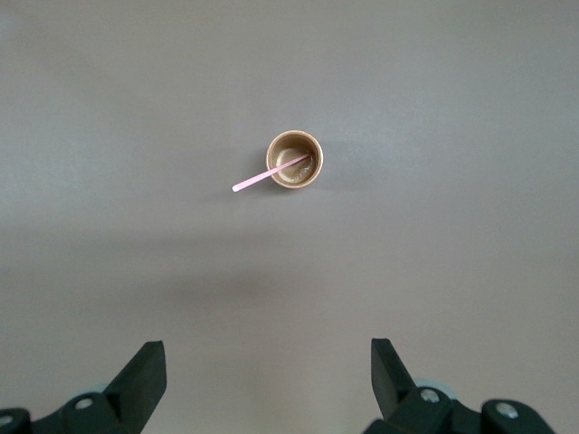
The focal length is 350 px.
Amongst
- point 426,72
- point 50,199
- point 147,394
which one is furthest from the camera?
point 50,199

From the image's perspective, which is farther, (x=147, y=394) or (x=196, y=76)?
(x=196, y=76)

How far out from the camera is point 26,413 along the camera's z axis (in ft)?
0.333

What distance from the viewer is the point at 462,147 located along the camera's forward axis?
0.596 meters

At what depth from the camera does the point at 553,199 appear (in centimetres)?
60.2

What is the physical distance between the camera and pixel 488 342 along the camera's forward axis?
2.081 feet

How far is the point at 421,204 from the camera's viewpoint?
61.0 centimetres

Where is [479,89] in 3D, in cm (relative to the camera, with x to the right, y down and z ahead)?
(31.6, -21.6, 58.4)

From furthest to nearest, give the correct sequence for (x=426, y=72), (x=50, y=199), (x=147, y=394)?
(x=50, y=199)
(x=426, y=72)
(x=147, y=394)

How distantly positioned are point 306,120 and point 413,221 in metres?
0.256

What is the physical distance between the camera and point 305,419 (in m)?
0.664

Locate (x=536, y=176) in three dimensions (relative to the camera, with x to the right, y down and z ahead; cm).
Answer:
(42.1, -7.2, 59.8)

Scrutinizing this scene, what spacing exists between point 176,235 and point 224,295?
0.139 m

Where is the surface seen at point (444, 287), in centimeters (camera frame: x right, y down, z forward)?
(27.4, 12.3, 62.5)

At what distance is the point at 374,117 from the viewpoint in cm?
59.5

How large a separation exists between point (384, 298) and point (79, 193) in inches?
22.90

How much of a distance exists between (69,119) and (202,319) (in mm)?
427

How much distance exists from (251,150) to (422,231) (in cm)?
33.3

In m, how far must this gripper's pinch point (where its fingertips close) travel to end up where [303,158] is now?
0.445

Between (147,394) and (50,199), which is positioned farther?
(50,199)

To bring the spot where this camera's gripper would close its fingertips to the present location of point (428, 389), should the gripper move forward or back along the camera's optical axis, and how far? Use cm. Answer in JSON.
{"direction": "back", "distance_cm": 5.8}

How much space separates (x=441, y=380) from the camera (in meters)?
0.645

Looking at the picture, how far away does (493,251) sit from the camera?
61.6 cm

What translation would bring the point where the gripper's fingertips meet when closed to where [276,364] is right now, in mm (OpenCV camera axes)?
(-18, 214, 488)

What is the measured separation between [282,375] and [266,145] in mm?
426

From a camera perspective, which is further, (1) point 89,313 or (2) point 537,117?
(1) point 89,313

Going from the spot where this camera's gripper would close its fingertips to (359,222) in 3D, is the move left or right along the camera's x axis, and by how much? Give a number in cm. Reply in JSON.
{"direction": "right", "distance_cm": 13.0}
